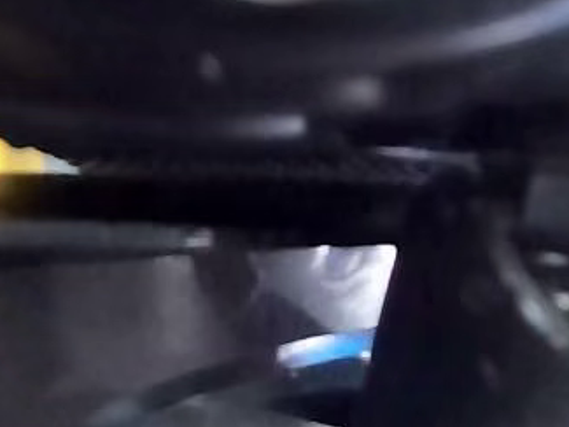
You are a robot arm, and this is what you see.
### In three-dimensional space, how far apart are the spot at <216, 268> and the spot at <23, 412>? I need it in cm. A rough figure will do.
Around 4 cm, point to point.

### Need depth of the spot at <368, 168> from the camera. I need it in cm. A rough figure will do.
Somewhere near 6 cm.

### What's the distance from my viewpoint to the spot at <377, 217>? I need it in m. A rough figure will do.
About 0.07 m from the camera.

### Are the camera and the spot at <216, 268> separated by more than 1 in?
Yes.

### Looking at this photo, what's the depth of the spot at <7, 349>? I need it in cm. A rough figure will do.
Looks like 7 cm.

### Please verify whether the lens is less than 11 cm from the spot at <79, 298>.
Yes.

